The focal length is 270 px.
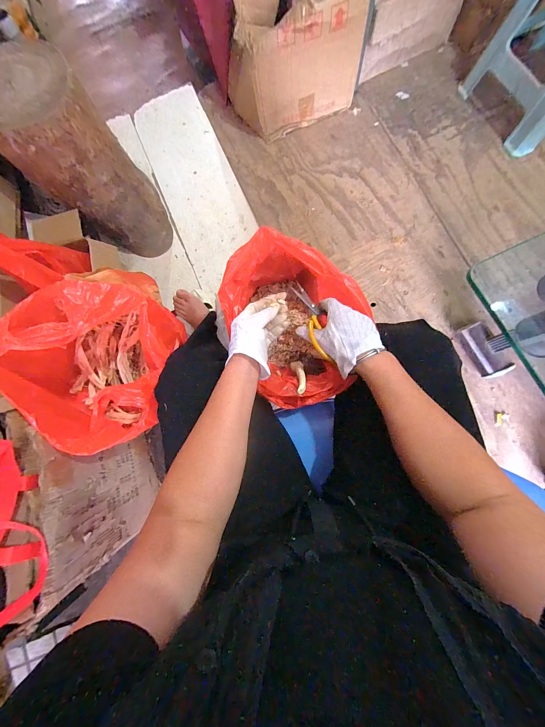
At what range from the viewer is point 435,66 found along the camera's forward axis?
3.153 ft

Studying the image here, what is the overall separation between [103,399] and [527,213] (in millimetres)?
1349

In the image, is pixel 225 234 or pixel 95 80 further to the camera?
pixel 95 80

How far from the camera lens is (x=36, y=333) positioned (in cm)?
35.4

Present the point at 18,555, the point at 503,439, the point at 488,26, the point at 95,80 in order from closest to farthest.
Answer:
the point at 18,555, the point at 503,439, the point at 488,26, the point at 95,80

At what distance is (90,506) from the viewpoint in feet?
1.841

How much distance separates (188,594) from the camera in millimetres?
250

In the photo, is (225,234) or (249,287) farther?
(225,234)

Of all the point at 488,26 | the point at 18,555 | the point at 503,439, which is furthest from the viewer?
the point at 488,26

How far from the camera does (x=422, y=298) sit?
0.877 meters

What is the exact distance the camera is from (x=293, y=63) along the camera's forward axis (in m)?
0.795

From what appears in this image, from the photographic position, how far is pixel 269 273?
0.546 metres

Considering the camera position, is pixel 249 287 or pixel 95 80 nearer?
pixel 249 287

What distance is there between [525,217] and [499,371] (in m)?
0.548

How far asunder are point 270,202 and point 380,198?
391 millimetres

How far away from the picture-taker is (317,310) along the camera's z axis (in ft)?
1.525

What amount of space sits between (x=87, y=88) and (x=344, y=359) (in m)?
1.810

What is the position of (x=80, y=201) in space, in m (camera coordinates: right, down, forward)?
(-0.536, -0.452, 0.742)

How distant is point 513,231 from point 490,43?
59.2cm

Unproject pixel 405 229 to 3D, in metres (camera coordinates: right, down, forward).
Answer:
(0.461, -0.463, 0.919)

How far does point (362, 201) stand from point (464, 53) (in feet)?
2.116

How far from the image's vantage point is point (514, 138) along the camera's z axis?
0.881 meters

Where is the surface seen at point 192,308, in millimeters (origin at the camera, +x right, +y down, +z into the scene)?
(-240, -165, 794)
